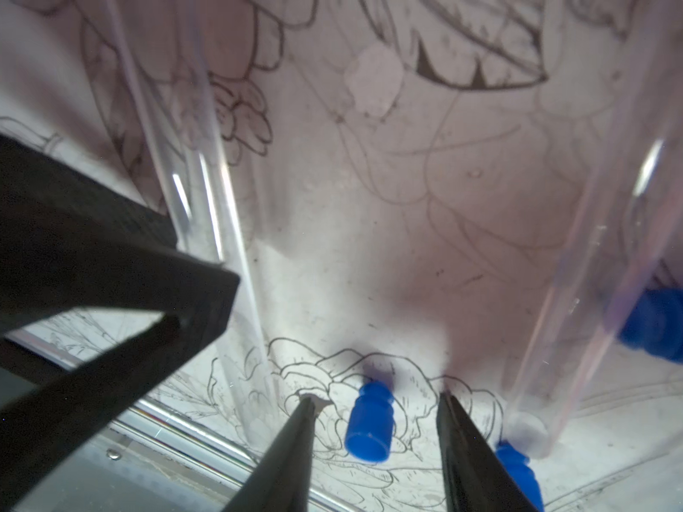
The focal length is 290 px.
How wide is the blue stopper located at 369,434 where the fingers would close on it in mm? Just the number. 14
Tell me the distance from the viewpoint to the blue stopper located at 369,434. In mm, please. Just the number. 88
